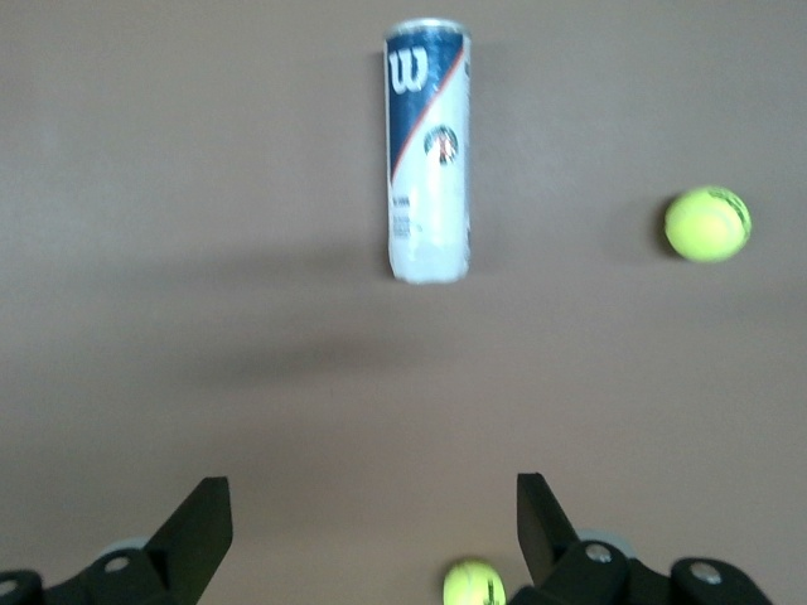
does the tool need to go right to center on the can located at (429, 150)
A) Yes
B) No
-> A
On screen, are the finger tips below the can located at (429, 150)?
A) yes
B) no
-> A
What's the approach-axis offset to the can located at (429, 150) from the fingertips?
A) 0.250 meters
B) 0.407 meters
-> A
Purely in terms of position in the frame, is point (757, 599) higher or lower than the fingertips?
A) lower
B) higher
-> A
